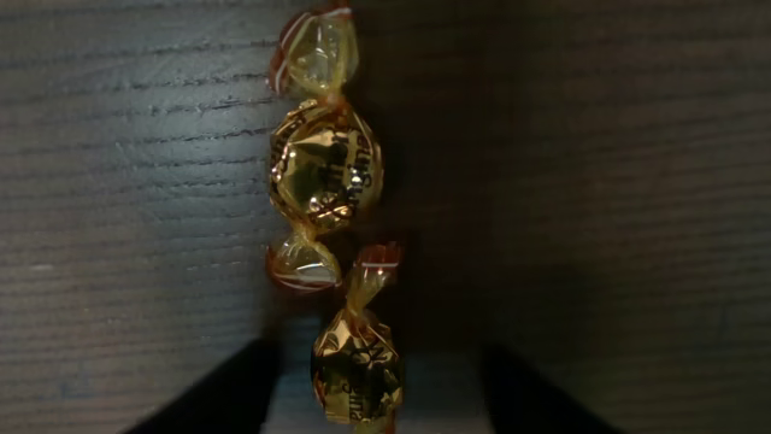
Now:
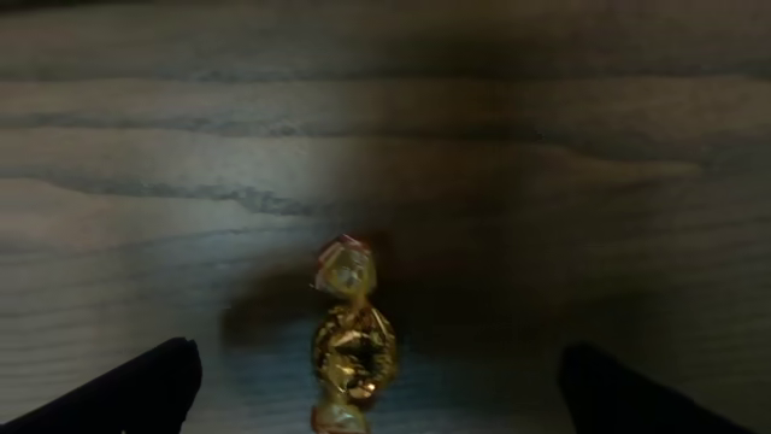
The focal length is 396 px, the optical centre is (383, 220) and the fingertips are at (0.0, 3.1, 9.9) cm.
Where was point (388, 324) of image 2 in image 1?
[370, 132]
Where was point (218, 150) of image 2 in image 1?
out of view
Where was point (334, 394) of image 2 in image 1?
[295, 223]
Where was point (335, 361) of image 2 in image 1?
[297, 167]
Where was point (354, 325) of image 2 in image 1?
[326, 123]
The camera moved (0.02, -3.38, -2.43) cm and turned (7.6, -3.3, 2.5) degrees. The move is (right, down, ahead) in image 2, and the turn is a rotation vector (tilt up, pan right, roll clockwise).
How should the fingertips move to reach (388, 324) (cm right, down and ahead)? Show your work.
In image 1: (370, 132)
Lens distortion: small
Corrected for the turn = (370, 132) rotated by (-7.6, 3.3, -2.5) degrees = (390, 186)
Parallax in y = 186 − 324 = -138 px
Pixels from centre = 186 − 220 = -34 px
Depth = (focal length × move down − pixels from centre × move ahead) ÷ parallax = (396 × (-3.38) − (-34) × (-2.43)) ÷ (-138) = (-1338.48 − 82.62) ÷ (-138) = -1421.1 ÷ (-138) = 10.3 cm
Right of the camera = (x − centre x) × depth ÷ focal length = (388 − 383) × 10.3 ÷ 396 = 0.1 cm
Down from the camera = (y − centre y) × depth ÷ focal length = (324 − 220) × 10.3 ÷ 396 = 2.7 cm
From the fingertips = (right, down, depth) − fingertips = (0.1, 2.7, 10.3) − (0.0, 3.1, 9.9) = (0.1, -0.4, 0.4) cm
Would closing now pinch that exact spot? yes
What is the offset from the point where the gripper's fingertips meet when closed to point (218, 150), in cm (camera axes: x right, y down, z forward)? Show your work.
In image 1: out of view, so can't triangulate
Depth ≈ 10.1 cm
Right of the camera = (x − centre x) × depth ÷ focal length = (218 − 383) × 10.1 ÷ 396 = -4.2 cm
Down from the camera = (y − centre y) × depth ÷ focal length = (150 − 220) × 10.1 ÷ 396 = -1.8 cm
From the fingertips = (right, down, depth) − fingertips = (-4.2, -1.8, 10.1) − (0.0, 3.1, 9.9) = (-4.2, -4.9, 0.2) cm
Would closing now pinch that exact spot? no
